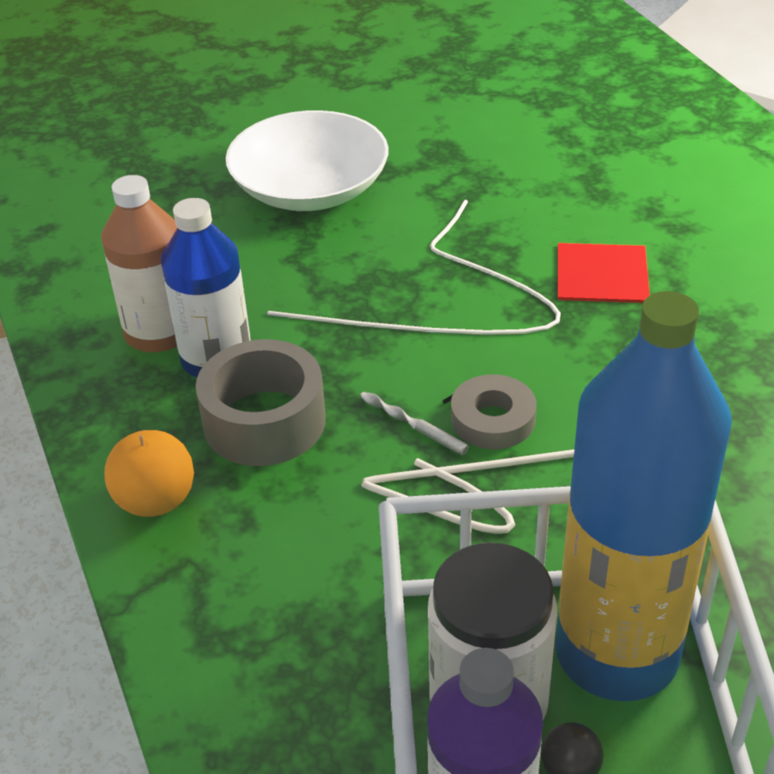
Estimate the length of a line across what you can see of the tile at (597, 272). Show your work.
True span ~ 8.5 cm
Edges: (558, 271), (647, 274)
Span in pixels = sqrt((647 - 558)**2 + (274 - 271)**2) = 89 px
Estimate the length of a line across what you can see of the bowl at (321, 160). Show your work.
True span ~ 16.6 cm
Edges: (226, 160), (385, 160)
Span in pixels = 385 - 226 = 159 px
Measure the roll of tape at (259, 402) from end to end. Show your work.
True span ~ 10.1 cm
Edges: (200, 412), (322, 392)
Span in pixels = sqrt((322 - 200)**2 + (412 - 392)**2) = 124 px
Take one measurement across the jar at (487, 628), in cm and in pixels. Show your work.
True span ~ 7.8 cm
Edges: (428, 622), (554, 635)
Span in pixels = sqrt((554 - 428)**2 + (635 - 622)**2) = 127 px
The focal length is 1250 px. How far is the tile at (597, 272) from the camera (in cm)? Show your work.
Distance = focal length * true span / span in pixels = 1250 * 8.5 / 89 = 119.4 cm
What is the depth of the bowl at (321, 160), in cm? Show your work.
Distance = focal length * true span / span in pixels = 1250 * 16.6 / 159 = 130.5 cm
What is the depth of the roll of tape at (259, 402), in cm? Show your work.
Distance = focal length * true span / span in pixels = 1250 * 10.1 / 124 = 101.8 cm
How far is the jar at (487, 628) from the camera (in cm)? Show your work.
Distance = focal length * true span / span in pixels = 1250 * 7.8 / 127 = 76.8 cm
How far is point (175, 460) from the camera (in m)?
0.962
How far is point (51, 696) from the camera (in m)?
1.696
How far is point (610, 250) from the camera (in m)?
1.223
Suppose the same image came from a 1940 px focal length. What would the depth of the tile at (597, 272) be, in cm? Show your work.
Distance = focal length * true span / span in pixels = 1940 * 8.5 / 89 = 185.3 cm
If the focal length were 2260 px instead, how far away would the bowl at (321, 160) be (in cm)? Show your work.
Distance = focal length * true span / span in pixels = 2260 * 16.6 / 159 = 235.9 cm
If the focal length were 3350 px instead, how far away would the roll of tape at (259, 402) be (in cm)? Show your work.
Distance = focal length * true span / span in pixels = 3350 * 10.1 / 124 = 272.9 cm
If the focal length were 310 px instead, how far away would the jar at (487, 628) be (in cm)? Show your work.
Distance = focal length * true span / span in pixels = 310 * 7.8 / 127 = 19.0 cm
